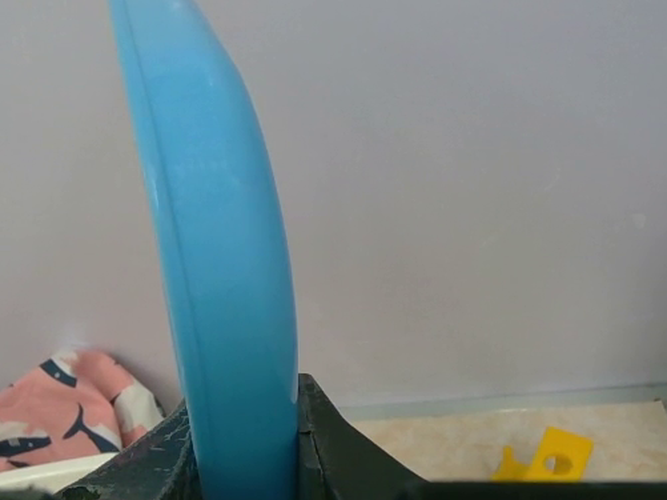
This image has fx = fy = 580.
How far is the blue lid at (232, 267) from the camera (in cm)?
9.3
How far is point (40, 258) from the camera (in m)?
0.601
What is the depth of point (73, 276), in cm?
61.4
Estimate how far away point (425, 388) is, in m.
0.676
